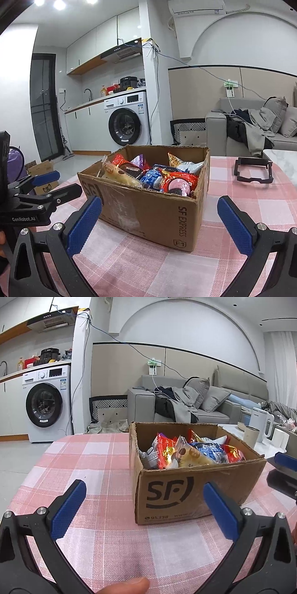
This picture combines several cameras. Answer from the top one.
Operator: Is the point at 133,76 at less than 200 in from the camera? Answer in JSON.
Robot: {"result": true}
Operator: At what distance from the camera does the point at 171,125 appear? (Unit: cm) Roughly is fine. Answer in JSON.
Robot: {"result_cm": 249}
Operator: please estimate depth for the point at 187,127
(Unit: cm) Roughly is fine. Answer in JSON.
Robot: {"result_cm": 246}
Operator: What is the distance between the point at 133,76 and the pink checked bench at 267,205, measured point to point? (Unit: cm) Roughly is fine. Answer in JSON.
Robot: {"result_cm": 293}
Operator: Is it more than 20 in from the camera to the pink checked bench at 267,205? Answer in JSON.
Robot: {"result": false}
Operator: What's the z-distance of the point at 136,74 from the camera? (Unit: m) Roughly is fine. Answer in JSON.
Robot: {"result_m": 2.56}
